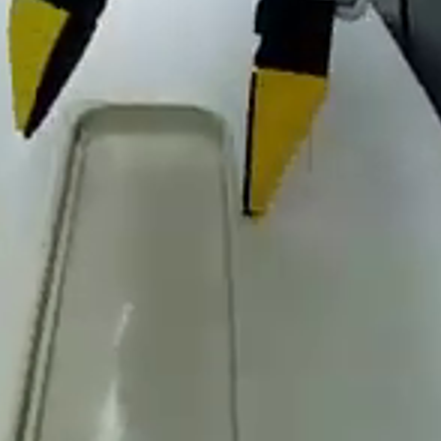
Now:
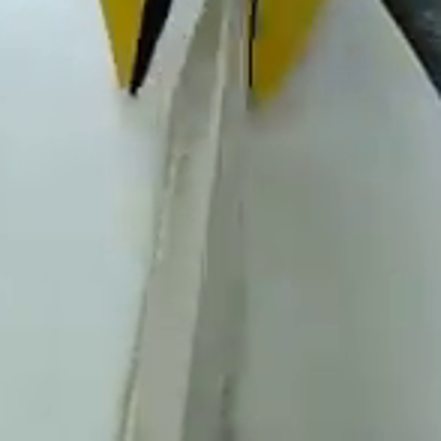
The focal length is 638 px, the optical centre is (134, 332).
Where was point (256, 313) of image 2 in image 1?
[261, 351]
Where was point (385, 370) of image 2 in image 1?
[385, 412]
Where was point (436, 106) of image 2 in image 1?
out of view
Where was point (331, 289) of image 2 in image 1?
[337, 333]
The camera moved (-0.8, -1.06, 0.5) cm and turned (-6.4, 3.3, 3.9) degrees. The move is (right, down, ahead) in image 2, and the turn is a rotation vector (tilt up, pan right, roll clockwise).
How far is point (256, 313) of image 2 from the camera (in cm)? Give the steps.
Match in image 1: (261, 351)
Lens distortion: small
Without the rotation = (261, 351) rotated by (6.4, -3.3, -3.9) degrees = (222, 272)
Shift in y = 272 - 313 = -41 px
Pixels from centre = 272 - 332 = -60 px
Depth = (focal length * move down - pixels from centre * move ahead) / shift = (638 * (-1.06) - (-60) * 0.5) / (-41) = (-676.28 - (-30)) / (-41) = -646.28 / (-41) = 15.8 cm
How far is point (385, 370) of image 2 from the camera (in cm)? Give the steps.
Match in image 1: (385, 412)
Lens distortion: too large to triangulate
Depth by eye ≈ 15.4 cm
